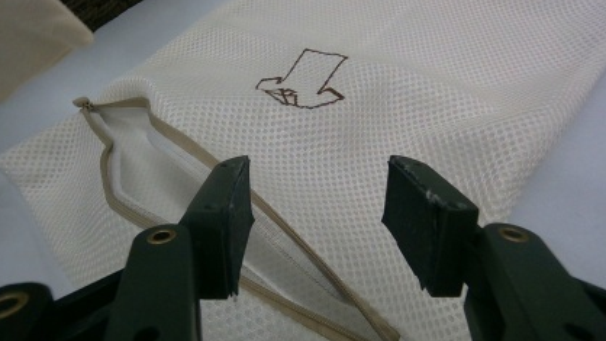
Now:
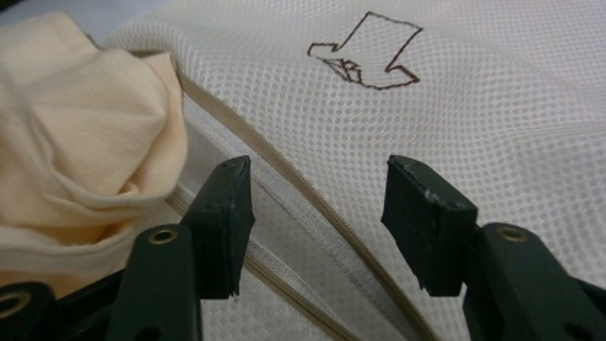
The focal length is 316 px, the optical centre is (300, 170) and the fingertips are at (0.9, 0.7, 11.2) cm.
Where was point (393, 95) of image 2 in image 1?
[322, 111]
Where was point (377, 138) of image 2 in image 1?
[312, 147]
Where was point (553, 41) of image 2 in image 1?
[459, 54]
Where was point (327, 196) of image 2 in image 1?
[271, 200]
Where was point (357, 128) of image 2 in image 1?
[294, 141]
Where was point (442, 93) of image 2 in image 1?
[365, 105]
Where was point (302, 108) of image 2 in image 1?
[248, 130]
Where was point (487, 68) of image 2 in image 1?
[401, 82]
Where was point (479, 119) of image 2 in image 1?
[399, 123]
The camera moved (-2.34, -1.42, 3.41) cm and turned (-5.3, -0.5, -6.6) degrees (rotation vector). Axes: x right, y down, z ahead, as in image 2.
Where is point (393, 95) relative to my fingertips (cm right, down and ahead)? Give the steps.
Same point in image 1: (322, 111)
Lens distortion: small
Corrected for the turn = (322, 111) rotated by (5.3, 0.5, 6.6) degrees = (334, 83)
Shift in x = 334 - 393 = -59 px
Pixels from centre = 334 - 300 = 34 px
Depth = (focal length * move right - pixels from centre * move ahead) / shift = (316 * (-2.34) - 34 * 3.41) / (-59) = (-739.44 - 115.94) / (-59) = -855.38 / (-59) = 14.5 cm
Right of the camera = (x - centre x) * depth / focal length = (393 - 300) * 14.5 / 316 = 4.3 cm
Down from the camera = (y - centre y) * depth / focal length = (95 - 170) * 14.5 / 316 = -3.4 cm
Offset = (right, down, depth) - fingertips = (4.3, -3.4, 14.5) - (0.9, 0.7, 11.2) = (3.4, -4.1, 3.3) cm
Is that point where the fingertips would close? no
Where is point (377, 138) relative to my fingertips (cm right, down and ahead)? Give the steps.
Same point in image 1: (312, 147)
Lens distortion: small
Corrected for the turn = (312, 147) rotated by (5.3, 0.5, 6.6) degrees = (319, 119)
Shift in x = 319 - 377 = -58 px
Pixels from centre = 319 - 300 = 19 px
Depth = (focal length * move right - pixels from centre * move ahead) / shift = (316 * (-2.34) - 19 * 3.41) / (-58) = (-739.44 - 64.79) / (-58) = -804.23 / (-58) = 13.9 cm
Right of the camera = (x - centre x) * depth / focal length = (377 - 300) * 13.9 / 316 = 3.4 cm
Down from the camera = (y - centre y) * depth / focal length = (138 - 170) * 13.9 / 316 = -1.4 cm
Offset = (right, down, depth) - fingertips = (3.4, -1.4, 13.9) - (0.9, 0.7, 11.2) = (2.5, -2.1, 2.7) cm
Is that point where the fingertips would close? no
